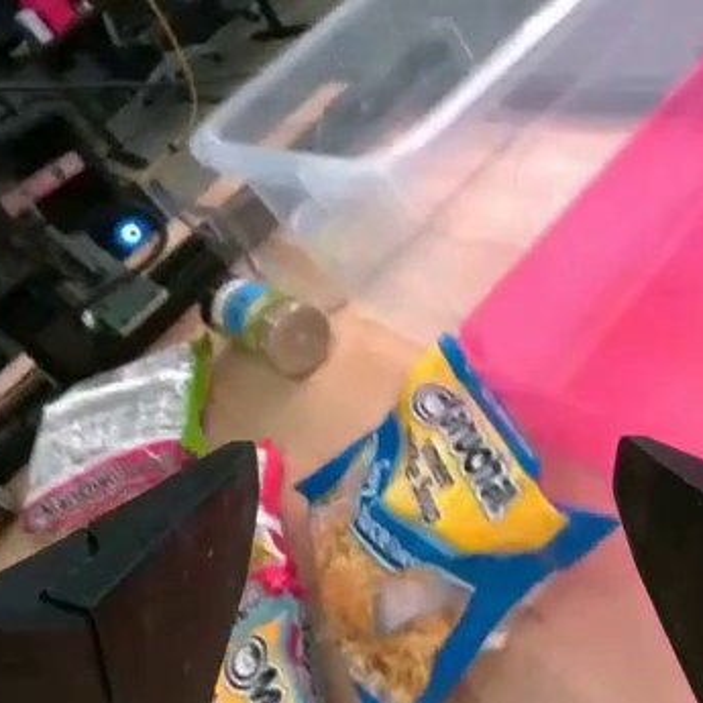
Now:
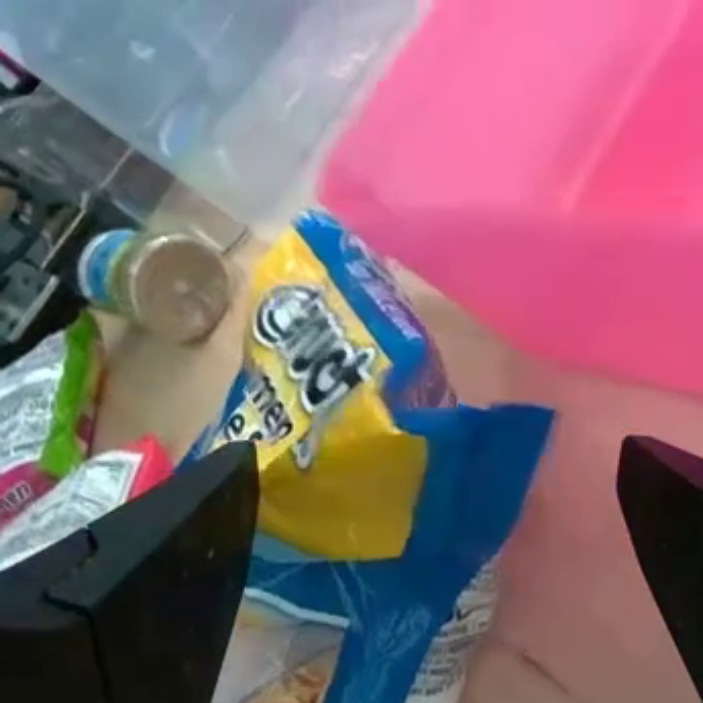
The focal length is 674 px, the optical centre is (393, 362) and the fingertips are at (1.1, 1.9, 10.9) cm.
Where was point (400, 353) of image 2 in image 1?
[526, 462]
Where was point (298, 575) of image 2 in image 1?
[452, 562]
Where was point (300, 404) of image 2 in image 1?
[460, 470]
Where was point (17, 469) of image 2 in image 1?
[163, 442]
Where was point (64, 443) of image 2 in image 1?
[196, 430]
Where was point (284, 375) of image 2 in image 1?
[447, 450]
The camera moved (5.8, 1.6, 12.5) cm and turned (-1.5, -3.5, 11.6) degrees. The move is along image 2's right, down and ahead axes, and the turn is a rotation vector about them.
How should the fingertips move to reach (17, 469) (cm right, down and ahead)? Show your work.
Match in image 1: (163, 442)
Lens distortion: small
Without the rotation = (163, 442) rotated by (1.5, 3.5, -11.6) degrees = (227, 463)
Disparity in x = 227 - 17 = 210 px
Pixels from centre = 227 - 393 = -166 px
Depth = (focal length · move right - pixels from centre · move ahead) / disparity = (674 · 5.8 - (-166) · 12.5) / 210 = (3909.2 - (-2075)) / 210 = 5984.2 / 210 = 28.5 cm
Right of the camera ≈ -16.1 cm
Down from the camera ≈ 4.6 cm
Offset = (right, down, depth) - fingertips = (-16.1, 4.6, 28.5) - (1.1, 1.9, 10.9) = (-17.2, 2.7, 17.6) cm
Is that point where the fingertips would close? no
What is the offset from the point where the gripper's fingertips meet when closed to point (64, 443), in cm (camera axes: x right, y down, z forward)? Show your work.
Match in image 1: (196, 430)
Lens distortion: small
Without the rotation = (196, 430) rotated by (1.5, 3.5, -11.6) degrees = (256, 445)
Disparity in x = 256 - 64 = 192 px
Pixels from centre = 256 - 393 = -137 px
Depth = (focal length · move right - pixels from centre · move ahead) / disparity = (674 · 5.8 - (-137) · 12.5) / 192 = (3909.2 - (-1712.5)) / 192 = 5621.7 / 192 = 29.3 cm
Right of the camera = (x - centre x) · depth / focal length = (64 - 393) · 29.3 / 674 = -14.3 cm
Down from the camera = (y - centre y) · depth / focal length = (443 - 362) · 29.3 / 674 = 3.5 cm
Offset = (right, down, depth) - fingertips = (-14.3, 3.5, 29.3) - (1.1, 1.9, 10.9) = (-15.4, 1.6, 18.4) cm
Is that point where the fingertips would close? no
